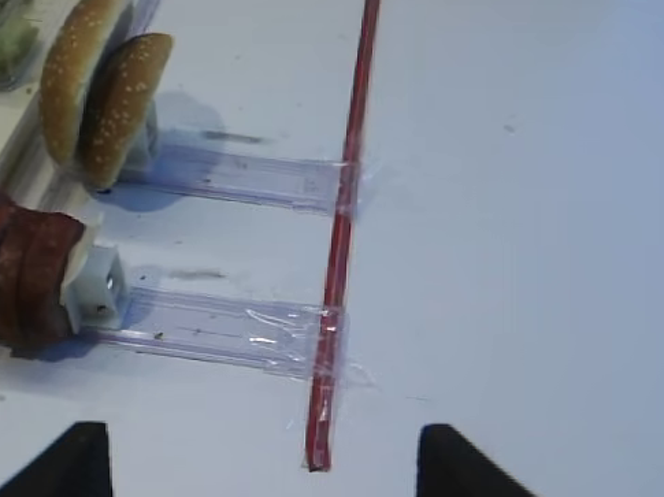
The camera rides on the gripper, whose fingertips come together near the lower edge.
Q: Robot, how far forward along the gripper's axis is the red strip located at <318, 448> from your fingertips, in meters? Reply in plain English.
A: The axial distance from the jaws to the red strip located at <318, 448> is 0.16 m.
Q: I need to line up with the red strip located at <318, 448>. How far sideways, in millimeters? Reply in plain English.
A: To be in line with the red strip located at <318, 448>, the fingertips should slide 25 mm to the right.
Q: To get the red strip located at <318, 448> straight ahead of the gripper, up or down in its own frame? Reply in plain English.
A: To aim directly at the red strip located at <318, 448>, the end effector must shift, in its own frame, down.
